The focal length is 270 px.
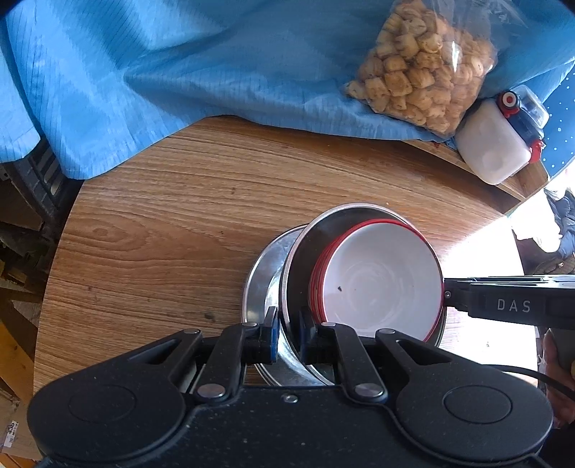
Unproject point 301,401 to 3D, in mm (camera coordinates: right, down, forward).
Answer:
(3, 36, 56)

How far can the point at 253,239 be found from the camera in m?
0.253

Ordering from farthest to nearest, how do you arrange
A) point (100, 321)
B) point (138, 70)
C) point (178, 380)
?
point (138, 70), point (100, 321), point (178, 380)

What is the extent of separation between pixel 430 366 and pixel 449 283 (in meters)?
0.113

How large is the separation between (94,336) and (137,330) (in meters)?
0.042

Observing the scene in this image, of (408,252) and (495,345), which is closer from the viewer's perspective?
(408,252)

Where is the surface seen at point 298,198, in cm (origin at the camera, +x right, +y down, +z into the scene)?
(0.8, -5.4, 28.9)

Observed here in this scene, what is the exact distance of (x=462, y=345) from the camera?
0.274 m

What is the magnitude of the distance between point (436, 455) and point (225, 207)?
255 millimetres

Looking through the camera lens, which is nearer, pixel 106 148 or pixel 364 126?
pixel 106 148

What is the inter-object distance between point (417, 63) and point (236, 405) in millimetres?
324

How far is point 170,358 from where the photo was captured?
72 mm

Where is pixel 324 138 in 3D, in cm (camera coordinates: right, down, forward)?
(4.7, -15.0, 34.6)

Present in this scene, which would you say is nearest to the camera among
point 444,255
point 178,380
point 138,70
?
point 178,380

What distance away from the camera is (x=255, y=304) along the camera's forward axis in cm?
19.3

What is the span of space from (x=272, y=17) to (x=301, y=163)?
0.626 ft

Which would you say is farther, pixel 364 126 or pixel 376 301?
pixel 364 126

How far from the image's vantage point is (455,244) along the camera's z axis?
34.1 centimetres

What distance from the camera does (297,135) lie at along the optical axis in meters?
0.332

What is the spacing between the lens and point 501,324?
309 mm

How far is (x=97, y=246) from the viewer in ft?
0.663

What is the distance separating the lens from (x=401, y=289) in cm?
16.9

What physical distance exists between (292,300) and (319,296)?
1.5 cm
